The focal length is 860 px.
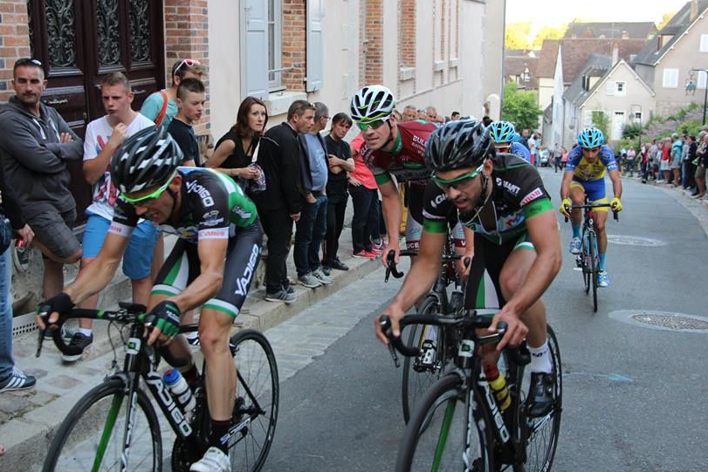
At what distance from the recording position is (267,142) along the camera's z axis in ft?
28.7

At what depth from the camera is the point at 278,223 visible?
28.0 feet

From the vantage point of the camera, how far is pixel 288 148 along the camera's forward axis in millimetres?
8703

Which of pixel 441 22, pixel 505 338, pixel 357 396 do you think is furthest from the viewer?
pixel 441 22

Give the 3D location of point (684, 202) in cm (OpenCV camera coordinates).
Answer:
(946, -95, 2457)

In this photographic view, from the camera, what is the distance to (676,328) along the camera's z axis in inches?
347

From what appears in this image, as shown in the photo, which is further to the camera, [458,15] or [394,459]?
[458,15]

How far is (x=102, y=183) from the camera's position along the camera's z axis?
20.5 ft

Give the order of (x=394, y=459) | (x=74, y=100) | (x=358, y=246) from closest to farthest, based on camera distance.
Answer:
(x=394, y=459), (x=74, y=100), (x=358, y=246)

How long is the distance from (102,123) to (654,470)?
177 inches

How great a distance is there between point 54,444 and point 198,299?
92 centimetres

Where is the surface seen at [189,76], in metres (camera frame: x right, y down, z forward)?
(-1.39, -1.35, 7.25)

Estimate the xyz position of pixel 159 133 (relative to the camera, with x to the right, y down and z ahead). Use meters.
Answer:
(-0.91, -0.48, 4.02)

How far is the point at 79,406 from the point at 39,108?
3291 millimetres

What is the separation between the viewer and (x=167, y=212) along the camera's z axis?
4129 mm

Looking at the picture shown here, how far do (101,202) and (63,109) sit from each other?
6.68ft

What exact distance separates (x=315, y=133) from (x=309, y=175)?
553 millimetres

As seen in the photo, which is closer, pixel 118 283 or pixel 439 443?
pixel 439 443

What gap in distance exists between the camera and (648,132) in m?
75.1

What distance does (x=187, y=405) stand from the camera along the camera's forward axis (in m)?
4.37

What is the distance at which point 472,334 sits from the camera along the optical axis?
12.5ft

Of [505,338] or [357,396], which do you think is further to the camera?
[357,396]

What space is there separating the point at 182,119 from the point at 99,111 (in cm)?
157
